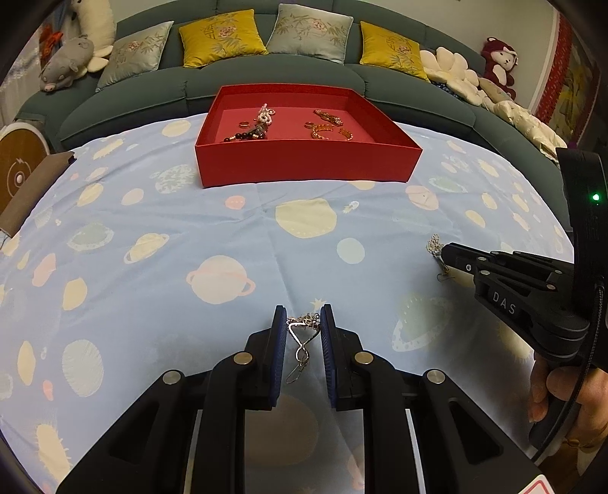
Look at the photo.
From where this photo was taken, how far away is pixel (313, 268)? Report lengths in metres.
Around 0.176m.

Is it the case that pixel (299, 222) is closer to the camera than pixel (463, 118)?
Yes.

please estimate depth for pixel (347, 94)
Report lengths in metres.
Around 0.359m.

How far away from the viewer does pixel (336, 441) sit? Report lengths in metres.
Around 0.106m.

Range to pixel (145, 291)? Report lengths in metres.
Around 0.146m.

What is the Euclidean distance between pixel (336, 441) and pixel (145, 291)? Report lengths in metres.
Around 0.166m.

